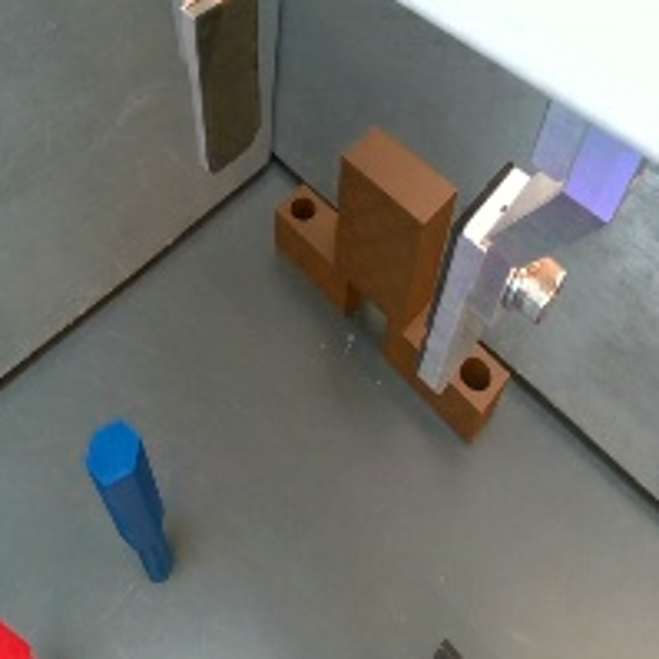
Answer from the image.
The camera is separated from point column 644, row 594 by 11.5 in.
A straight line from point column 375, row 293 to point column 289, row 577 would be 5.4 in long.
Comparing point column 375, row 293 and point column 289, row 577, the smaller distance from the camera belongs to point column 289, row 577.
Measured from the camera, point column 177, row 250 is 15.5 in away.
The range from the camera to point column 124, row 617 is 10.5 in.
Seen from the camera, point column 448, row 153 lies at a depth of 14.6 in.
